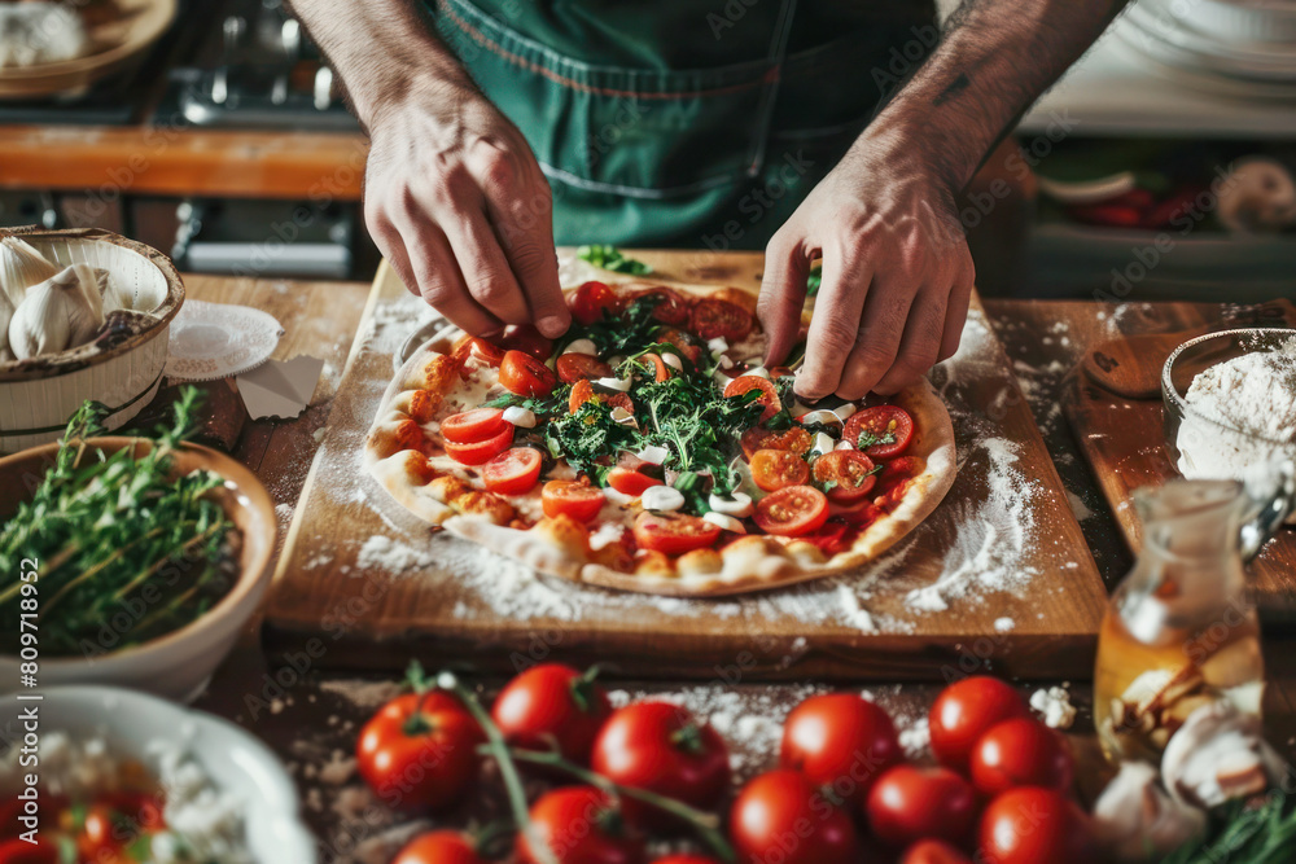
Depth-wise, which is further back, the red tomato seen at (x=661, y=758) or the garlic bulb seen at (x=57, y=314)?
the garlic bulb
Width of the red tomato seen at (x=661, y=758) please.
58 millimetres
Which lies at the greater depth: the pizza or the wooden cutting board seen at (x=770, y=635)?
the pizza
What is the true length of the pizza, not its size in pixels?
332 millimetres
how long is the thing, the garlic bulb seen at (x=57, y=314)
57 millimetres
